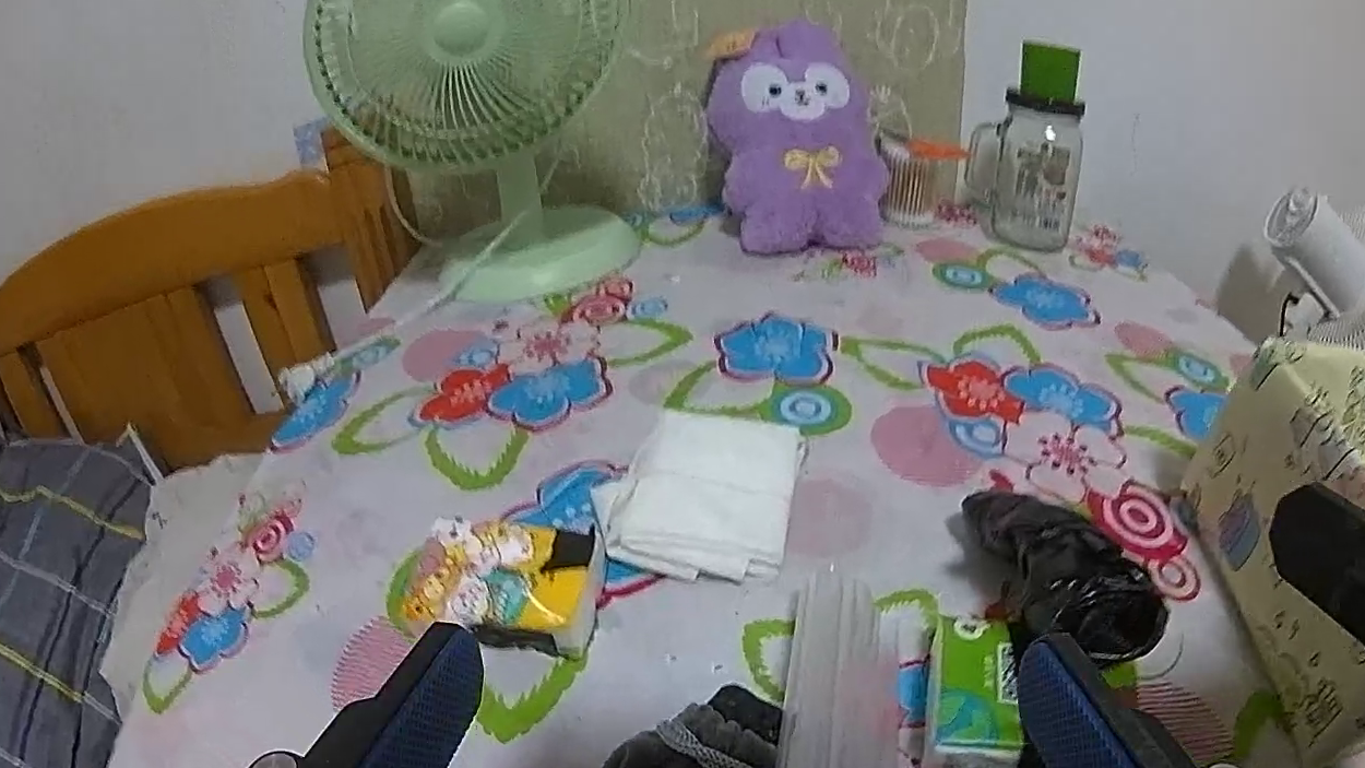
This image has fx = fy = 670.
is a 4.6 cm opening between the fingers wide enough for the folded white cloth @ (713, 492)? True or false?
false

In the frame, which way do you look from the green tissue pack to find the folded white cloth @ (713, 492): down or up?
up

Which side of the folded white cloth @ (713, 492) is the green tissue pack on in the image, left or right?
right

